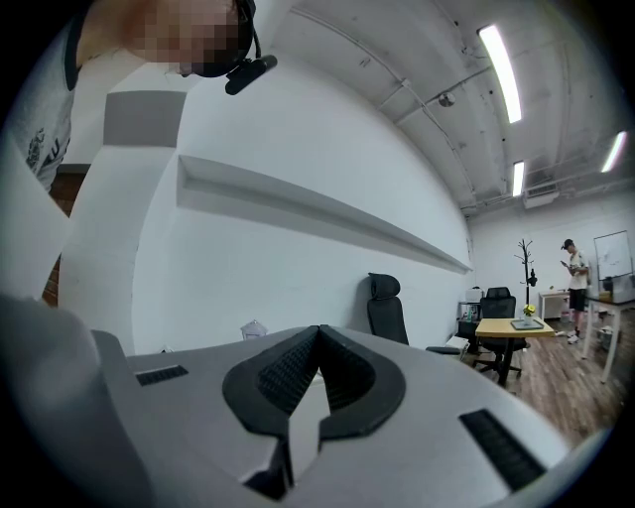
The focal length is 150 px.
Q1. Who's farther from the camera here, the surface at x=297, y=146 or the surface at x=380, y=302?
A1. the surface at x=380, y=302

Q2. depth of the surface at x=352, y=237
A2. 95.8 cm

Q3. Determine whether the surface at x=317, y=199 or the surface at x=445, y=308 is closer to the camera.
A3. the surface at x=317, y=199

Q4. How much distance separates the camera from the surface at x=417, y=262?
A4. 141.8 cm

